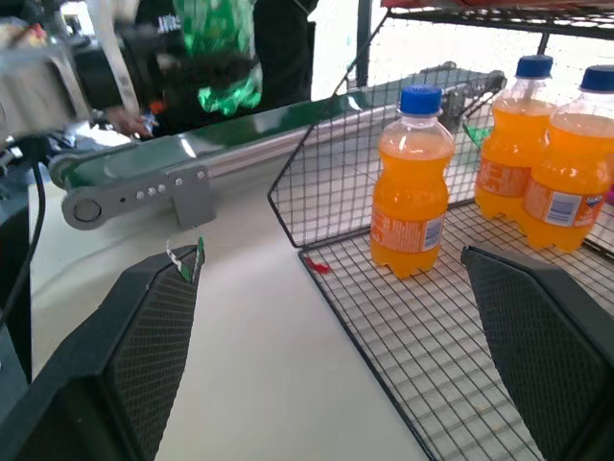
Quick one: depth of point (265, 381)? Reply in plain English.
Roughly 25.4 centimeters.
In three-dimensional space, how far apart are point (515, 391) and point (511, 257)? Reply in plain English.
roughly 2.8 centimeters
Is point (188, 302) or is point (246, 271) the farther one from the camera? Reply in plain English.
Point (246, 271) is further away.
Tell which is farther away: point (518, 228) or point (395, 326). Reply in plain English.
That would be point (518, 228).
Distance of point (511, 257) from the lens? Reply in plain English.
I'd estimate 8.2 centimeters.
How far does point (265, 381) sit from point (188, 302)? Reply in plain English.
About 18.7 centimeters.
